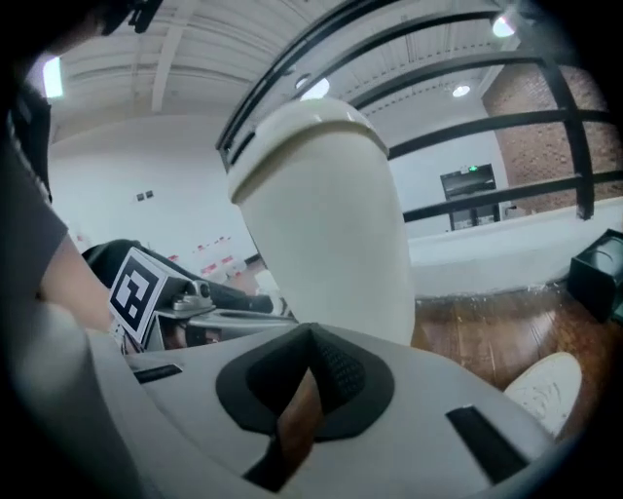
The distance between the lens and the spot at pixel (423, 315) is 0.4 m.
The range from the camera to the spot at pixel (219, 148) is 0.8 m.
Between the spot at pixel (245, 261) and the spot at pixel (440, 249), the one closer to the camera is the spot at pixel (440, 249).
Looking at the spot at pixel (193, 176) and the spot at pixel (216, 172), what sits nearer the lens is the spot at pixel (193, 176).
